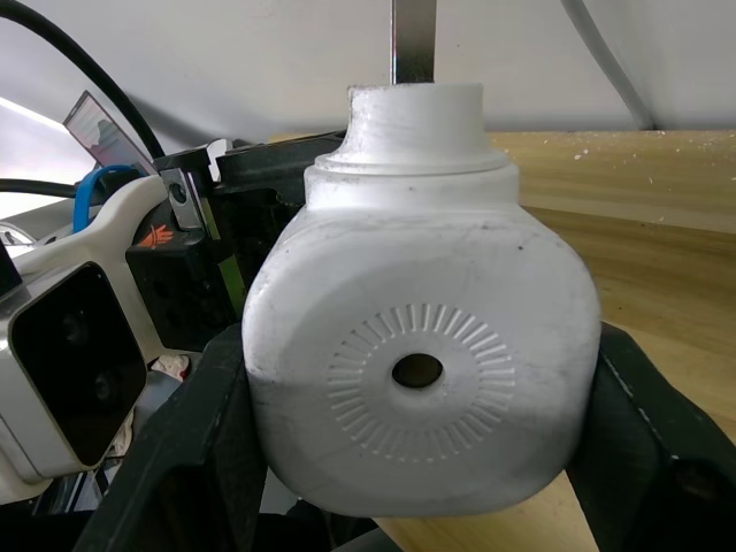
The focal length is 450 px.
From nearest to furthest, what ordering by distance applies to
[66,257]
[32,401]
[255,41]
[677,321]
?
[32,401] → [66,257] → [677,321] → [255,41]

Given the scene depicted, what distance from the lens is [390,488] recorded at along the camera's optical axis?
0.077 m

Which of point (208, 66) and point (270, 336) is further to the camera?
point (208, 66)

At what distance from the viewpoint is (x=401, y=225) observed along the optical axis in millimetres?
65

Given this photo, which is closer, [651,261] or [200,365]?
[200,365]

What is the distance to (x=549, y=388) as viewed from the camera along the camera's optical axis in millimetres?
70

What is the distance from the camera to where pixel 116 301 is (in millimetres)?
122

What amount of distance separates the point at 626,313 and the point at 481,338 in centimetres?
21.3

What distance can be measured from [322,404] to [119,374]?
77 millimetres

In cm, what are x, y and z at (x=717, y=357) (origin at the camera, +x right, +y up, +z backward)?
(16.5, -3.8, -21.0)

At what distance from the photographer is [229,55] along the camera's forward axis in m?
0.439

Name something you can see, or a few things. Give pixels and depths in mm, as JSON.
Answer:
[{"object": "mosquito repellent heater", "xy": [420, 362], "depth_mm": 74}]

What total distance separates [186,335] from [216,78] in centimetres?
47.9

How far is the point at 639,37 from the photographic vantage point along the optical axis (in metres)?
0.209

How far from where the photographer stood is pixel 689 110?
9.66 inches

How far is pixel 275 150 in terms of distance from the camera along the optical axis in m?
0.129

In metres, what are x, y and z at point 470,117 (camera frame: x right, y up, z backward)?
(0.016, 0.025, -0.069)

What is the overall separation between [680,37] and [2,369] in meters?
0.274
